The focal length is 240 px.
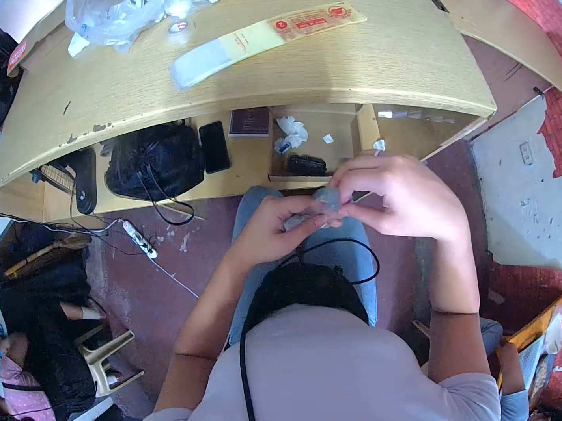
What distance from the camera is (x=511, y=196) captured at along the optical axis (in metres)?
0.95

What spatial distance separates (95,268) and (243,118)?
4.425ft

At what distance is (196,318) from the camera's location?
0.31m

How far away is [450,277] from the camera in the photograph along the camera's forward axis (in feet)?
0.78

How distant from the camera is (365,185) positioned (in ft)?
0.74

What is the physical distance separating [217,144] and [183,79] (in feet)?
1.65

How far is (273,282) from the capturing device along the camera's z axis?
16.75 inches

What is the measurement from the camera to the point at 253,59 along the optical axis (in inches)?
9.65

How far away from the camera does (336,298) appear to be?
1.366ft

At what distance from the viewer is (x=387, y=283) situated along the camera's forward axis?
1138 mm

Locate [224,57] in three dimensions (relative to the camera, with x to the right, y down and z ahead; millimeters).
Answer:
(-68, -180, 239)

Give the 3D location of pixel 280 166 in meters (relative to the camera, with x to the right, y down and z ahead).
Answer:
(-0.001, -0.131, 0.706)

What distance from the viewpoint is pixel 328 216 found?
0.30 meters

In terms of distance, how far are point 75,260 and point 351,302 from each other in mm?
1686

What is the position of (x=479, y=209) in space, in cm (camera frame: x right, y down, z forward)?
(138.2, -1.1, 126.6)

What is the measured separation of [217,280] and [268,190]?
0.40m

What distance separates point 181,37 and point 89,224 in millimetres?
1402
